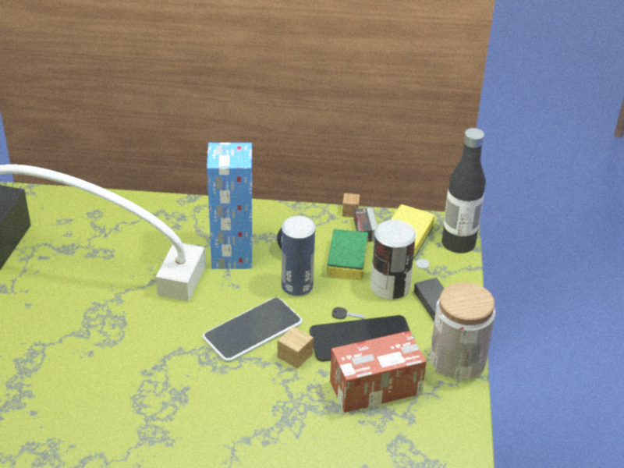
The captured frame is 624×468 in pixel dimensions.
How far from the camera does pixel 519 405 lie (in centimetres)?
278.7

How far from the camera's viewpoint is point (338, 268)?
6.074 feet

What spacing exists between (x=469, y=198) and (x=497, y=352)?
1.166 metres

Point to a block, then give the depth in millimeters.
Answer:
[295,347], 1688 millimeters

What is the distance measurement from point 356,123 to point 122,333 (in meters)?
0.764

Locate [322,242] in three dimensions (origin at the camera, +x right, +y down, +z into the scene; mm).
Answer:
(18, 14, 1936)

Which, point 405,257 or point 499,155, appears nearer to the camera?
point 405,257

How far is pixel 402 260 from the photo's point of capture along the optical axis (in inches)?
69.79

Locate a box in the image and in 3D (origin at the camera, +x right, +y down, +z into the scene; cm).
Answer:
[377, 371], at (9.4, 19.9, 161.1)

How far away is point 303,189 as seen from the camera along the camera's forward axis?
241.0 cm

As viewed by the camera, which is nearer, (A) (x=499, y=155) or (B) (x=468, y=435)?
(B) (x=468, y=435)

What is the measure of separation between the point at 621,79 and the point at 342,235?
236.8 centimetres

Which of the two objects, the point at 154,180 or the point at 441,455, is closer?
the point at 441,455

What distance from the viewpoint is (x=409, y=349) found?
1.645m

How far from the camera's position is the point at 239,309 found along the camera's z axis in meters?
1.804

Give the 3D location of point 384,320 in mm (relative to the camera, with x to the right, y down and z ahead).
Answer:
(115, 138, 1782)

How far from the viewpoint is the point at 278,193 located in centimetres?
242.4

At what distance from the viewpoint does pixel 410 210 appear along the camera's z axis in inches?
77.13

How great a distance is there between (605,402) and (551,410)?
14.6cm
